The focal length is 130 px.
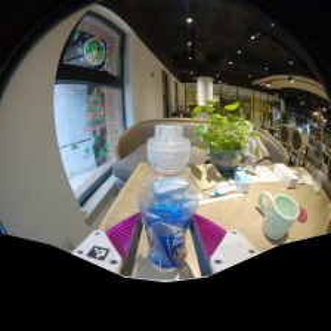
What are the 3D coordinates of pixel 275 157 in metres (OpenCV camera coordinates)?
(1.214, -0.082, 1.033)

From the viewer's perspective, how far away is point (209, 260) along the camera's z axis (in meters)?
0.064

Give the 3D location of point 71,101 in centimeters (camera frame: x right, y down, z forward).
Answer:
(-74.4, -49.9, 70.3)

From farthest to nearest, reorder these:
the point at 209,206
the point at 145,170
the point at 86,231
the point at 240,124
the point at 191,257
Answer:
1. the point at 86,231
2. the point at 145,170
3. the point at 240,124
4. the point at 209,206
5. the point at 191,257

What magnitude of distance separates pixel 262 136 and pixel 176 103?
497.7 cm

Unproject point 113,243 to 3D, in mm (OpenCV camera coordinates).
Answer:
(-41, 61, 80)

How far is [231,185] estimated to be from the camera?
422 millimetres

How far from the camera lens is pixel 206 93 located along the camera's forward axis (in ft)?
14.530

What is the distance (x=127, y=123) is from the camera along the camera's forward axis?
1.708 m

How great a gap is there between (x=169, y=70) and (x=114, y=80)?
11.189 ft

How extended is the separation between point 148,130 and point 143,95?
36.99 inches

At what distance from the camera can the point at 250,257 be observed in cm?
5.4

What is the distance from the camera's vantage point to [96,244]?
7.3cm

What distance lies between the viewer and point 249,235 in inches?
8.92

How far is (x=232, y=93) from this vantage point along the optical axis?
5006mm

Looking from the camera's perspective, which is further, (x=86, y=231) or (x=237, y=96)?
(x=237, y=96)

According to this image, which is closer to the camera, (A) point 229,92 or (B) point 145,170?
(B) point 145,170

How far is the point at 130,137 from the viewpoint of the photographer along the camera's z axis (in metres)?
1.323

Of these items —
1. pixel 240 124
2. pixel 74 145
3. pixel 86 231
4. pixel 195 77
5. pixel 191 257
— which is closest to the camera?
pixel 191 257

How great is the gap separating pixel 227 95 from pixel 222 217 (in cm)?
659.2

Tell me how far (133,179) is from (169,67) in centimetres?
464.8

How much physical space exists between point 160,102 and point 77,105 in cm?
266.6

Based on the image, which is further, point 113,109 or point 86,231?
point 113,109
